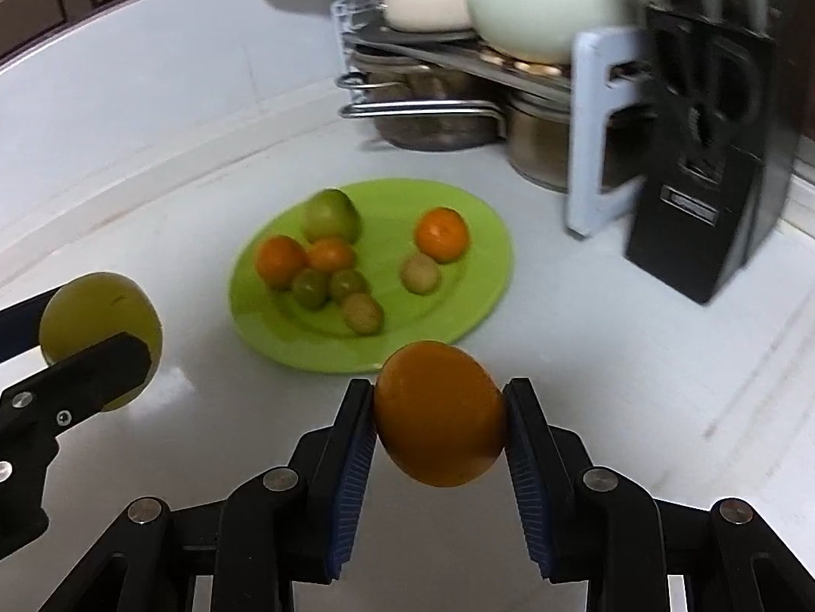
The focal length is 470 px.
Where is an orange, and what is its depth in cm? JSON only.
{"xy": [440, 412], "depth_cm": 10.2}
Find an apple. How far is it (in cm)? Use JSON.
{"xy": [96, 321], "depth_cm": 12.2}
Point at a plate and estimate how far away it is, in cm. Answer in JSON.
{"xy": [478, 306], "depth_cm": 30.2}
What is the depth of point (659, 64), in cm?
24.0
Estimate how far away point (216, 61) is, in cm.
49.5
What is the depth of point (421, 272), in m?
0.33
